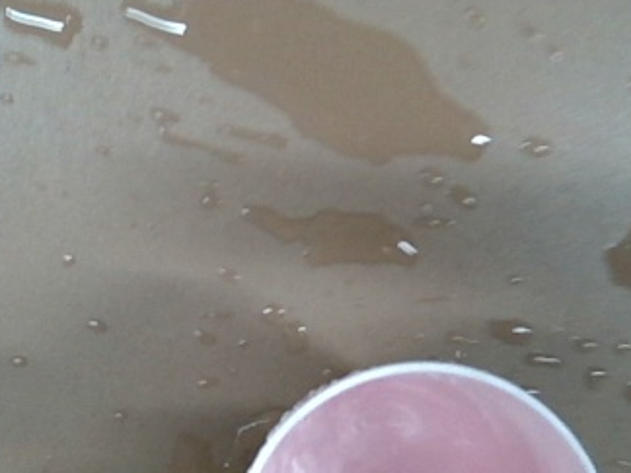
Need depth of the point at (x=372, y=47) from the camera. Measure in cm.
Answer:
I'd say 22.4 centimeters.
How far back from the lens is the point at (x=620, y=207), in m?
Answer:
Close to 0.238 meters.
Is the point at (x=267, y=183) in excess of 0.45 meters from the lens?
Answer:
no
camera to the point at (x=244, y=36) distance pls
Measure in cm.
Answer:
The point at (x=244, y=36) sits about 22.0 centimeters away.
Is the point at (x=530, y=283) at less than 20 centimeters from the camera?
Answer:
no
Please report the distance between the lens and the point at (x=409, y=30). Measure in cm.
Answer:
Roughly 22.4 centimeters from the viewpoint.
